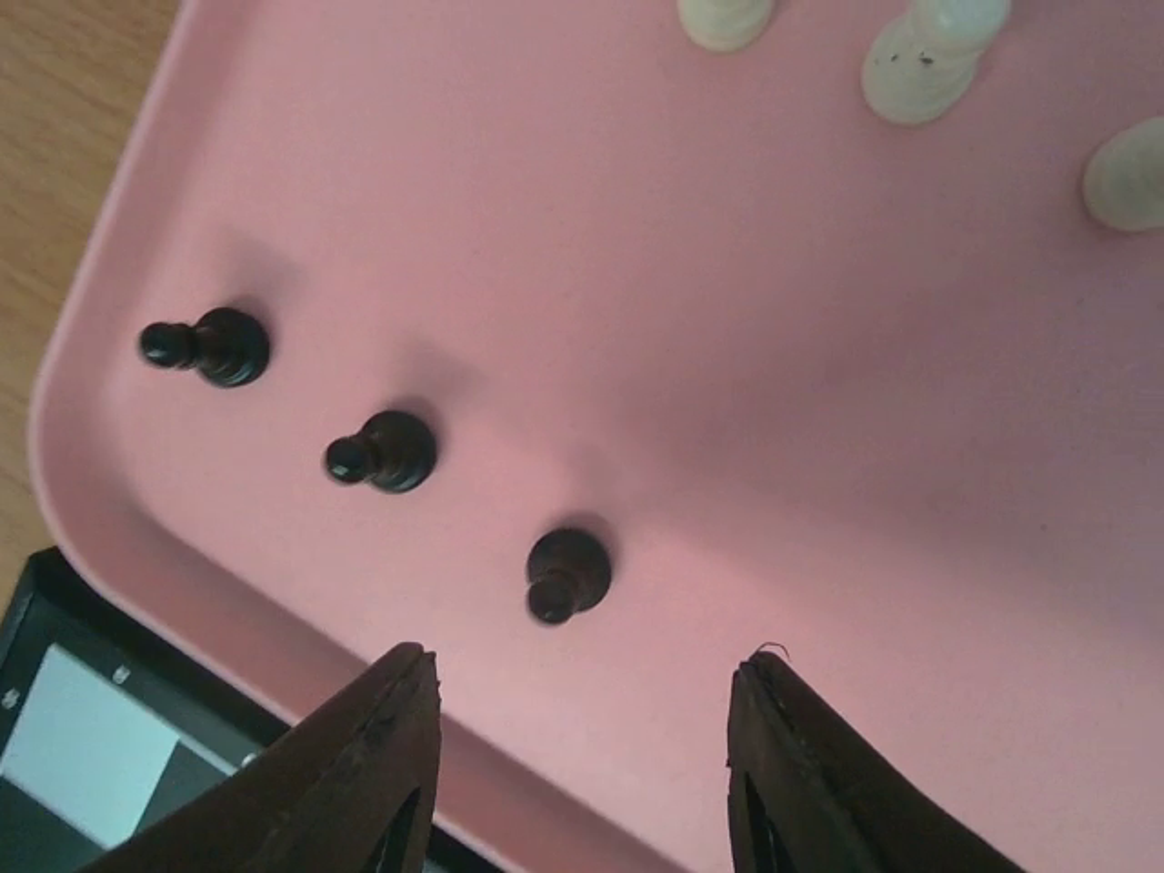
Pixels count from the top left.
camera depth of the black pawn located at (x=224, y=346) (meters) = 0.132
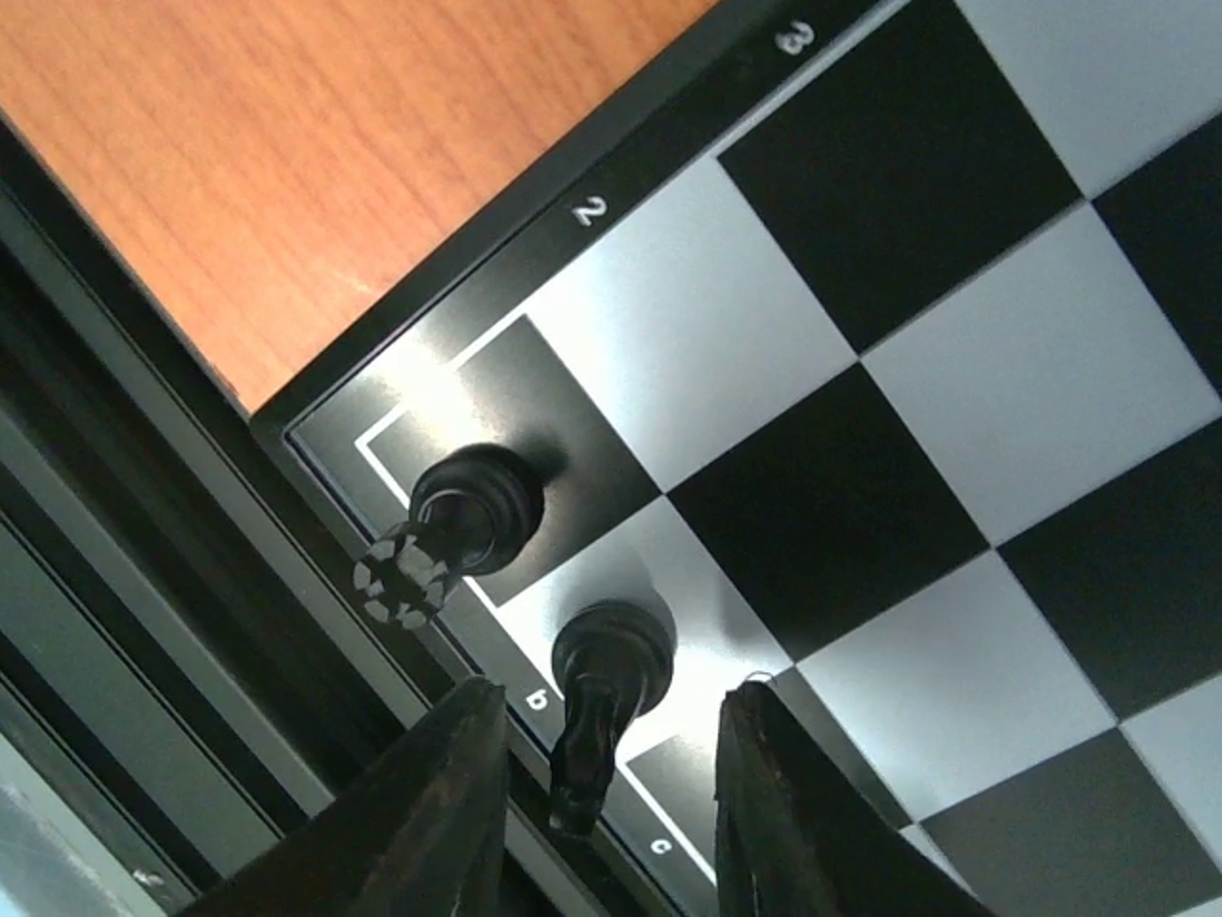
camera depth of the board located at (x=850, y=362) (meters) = 0.097
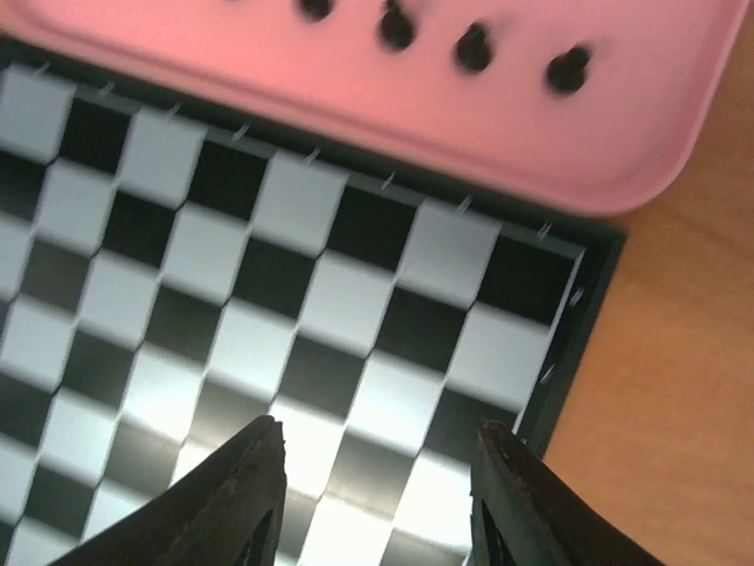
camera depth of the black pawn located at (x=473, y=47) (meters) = 0.182
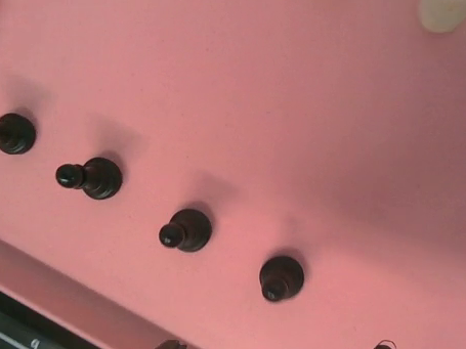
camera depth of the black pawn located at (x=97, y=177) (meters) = 0.141
